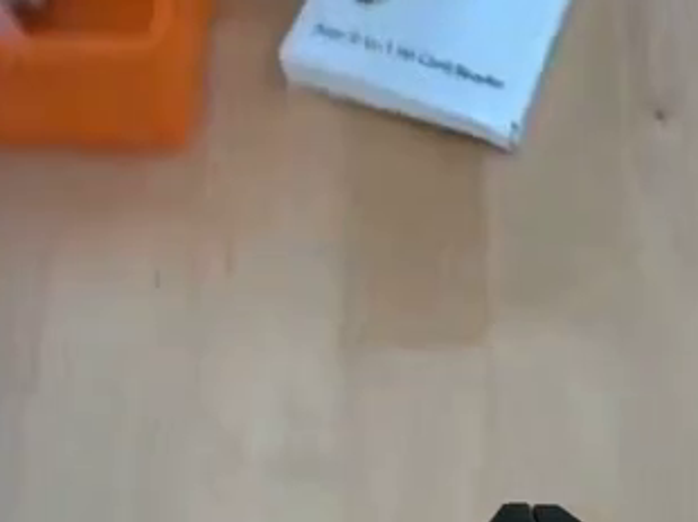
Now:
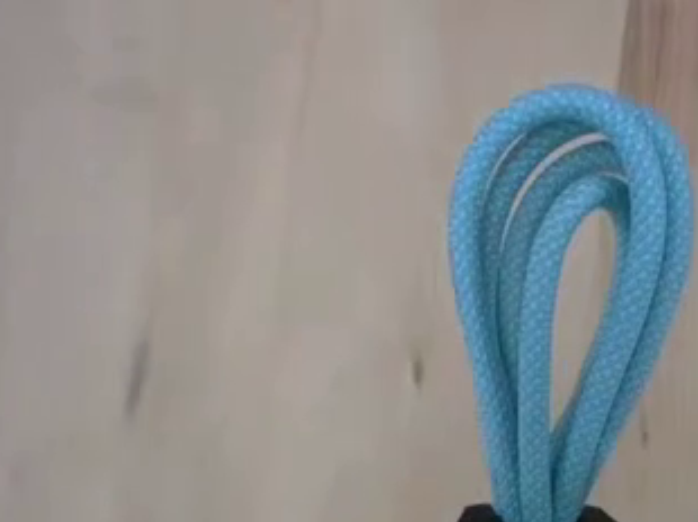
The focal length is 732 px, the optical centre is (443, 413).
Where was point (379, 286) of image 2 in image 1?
out of view
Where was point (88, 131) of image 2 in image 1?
out of view
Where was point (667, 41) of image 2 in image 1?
out of view
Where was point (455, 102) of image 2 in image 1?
[646, 448]
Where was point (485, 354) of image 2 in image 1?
moved
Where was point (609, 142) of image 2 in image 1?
moved
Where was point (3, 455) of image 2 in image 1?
out of view
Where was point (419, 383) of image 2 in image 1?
out of view
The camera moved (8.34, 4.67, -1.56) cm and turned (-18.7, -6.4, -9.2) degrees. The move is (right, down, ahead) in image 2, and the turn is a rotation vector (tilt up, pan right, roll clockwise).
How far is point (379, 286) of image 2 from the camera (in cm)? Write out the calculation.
Same point in image 1: out of view, so can't triangulate
Depth ~ 22.0 cm
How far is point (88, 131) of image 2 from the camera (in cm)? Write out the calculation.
Same point in image 1: out of view, so can't triangulate
Depth ~ 22.8 cm
